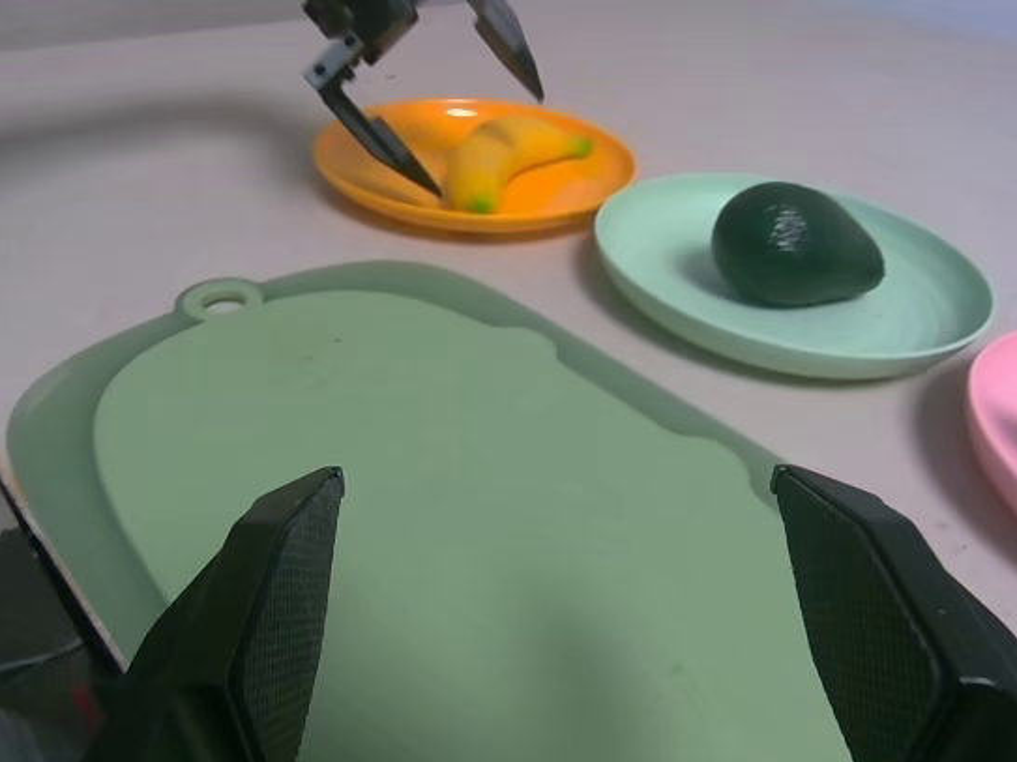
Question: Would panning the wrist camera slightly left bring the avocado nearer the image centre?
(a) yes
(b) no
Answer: b

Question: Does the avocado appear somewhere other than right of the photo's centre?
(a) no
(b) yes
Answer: a

